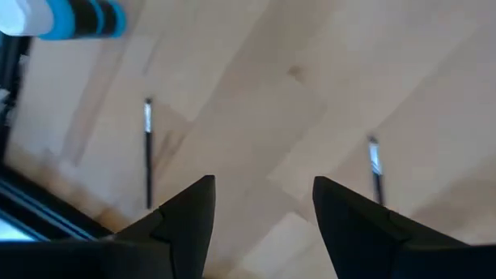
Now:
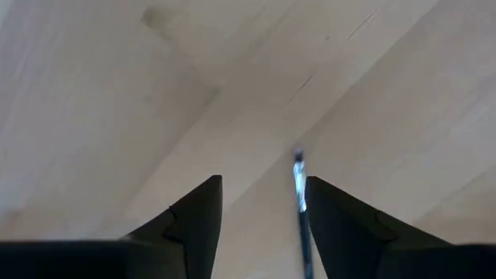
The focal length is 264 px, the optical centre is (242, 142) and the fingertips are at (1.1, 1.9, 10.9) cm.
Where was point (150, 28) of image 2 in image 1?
[295, 78]
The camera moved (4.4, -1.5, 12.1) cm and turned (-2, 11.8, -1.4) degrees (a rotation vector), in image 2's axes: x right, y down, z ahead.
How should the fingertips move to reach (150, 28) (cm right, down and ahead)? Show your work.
In image 1: (295, 78)
Lens distortion: small
With the camera's turn undone = (295, 78) rotated by (2, -11.8, 1.4) degrees = (242, 70)
Disparity in x = 242 - 150 = 92 px
Pixels from centre = 242 - 242 = 0 px
Depth = (focal length * move right - pixels from centre * move ahead) / disparity = (264 * 4.4 - 0 * 12.1) / 92 = (1161.6 - 0) / 92 = 1161.6 / 92 = 12.6 cm
Right of the camera = (x - centre x) * depth / focal length = (150 - 242) * 12.6 / 264 = -4.4 cm
Down from the camera = (y - centre y) * depth / focal length = (28 - 142) * 12.6 / 264 = -5.4 cm
From the fingertips = (right, down, depth) - fingertips = (-4.4, -5.4, 12.6) - (1.1, 1.9, 10.9) = (-5.5, -7.3, 1.7) cm
Between the fingers? no
